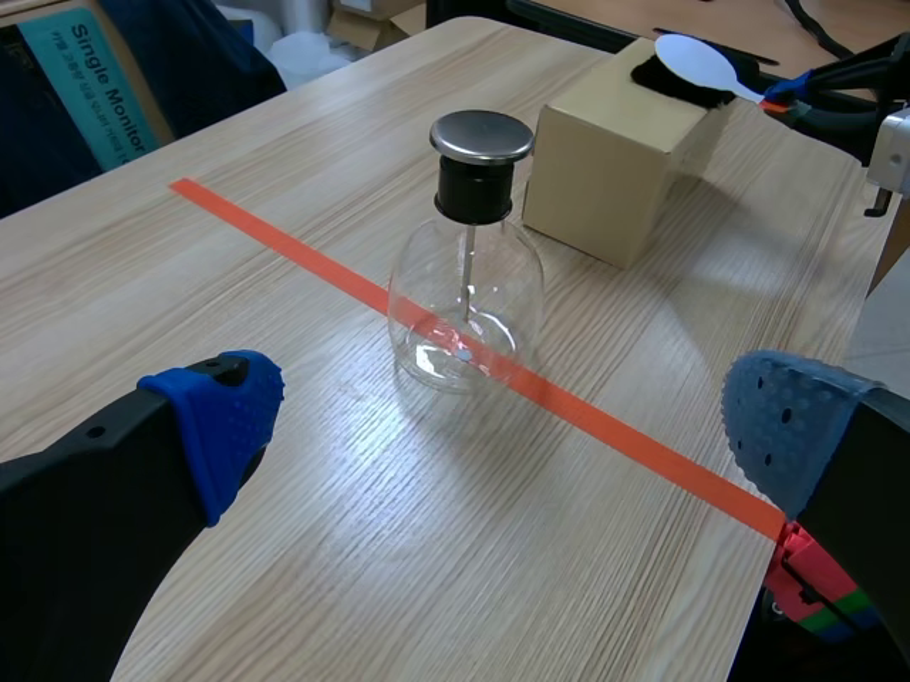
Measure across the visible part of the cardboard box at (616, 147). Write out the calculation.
Physical span ≈ 12.7 cm
Endpoints: (552, 236), (657, 93)
Apparent span = √((657 − 552)² + (236 − 93)²) = 177 px
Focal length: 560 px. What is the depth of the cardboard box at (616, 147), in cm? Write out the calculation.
Distance = focal length × physical span ÷ apparent span = 560 × 12.7 ÷ 177 = 40.2 cm
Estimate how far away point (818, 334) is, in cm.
39.6
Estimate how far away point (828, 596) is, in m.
0.279
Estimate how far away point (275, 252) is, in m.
0.429
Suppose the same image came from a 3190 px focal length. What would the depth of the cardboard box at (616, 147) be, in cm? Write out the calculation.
Distance = focal length × physical span ÷ apparent span = 3190 × 12.7 ÷ 177 = 228.9 cm
